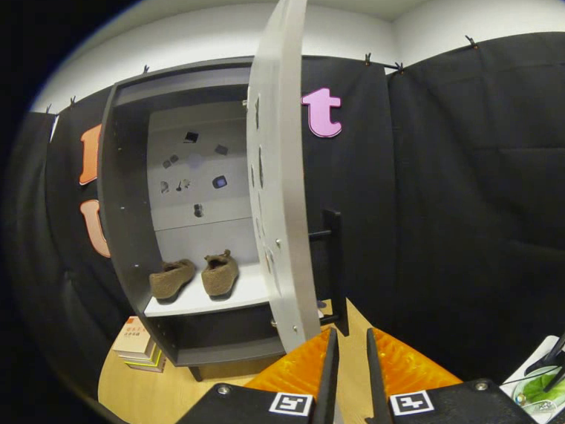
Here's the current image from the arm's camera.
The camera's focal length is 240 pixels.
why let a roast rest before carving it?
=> Resting helps the meat hold on to its juices when you slice it.
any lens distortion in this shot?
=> Yes, strong fisheye distortion
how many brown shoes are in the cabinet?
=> Two
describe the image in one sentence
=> A gripper with orange fingers faces a small dark cabinet with its white door open, showing a pair of brown shoes inside, with black curtains behind.
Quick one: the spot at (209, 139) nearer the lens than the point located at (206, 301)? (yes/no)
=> No
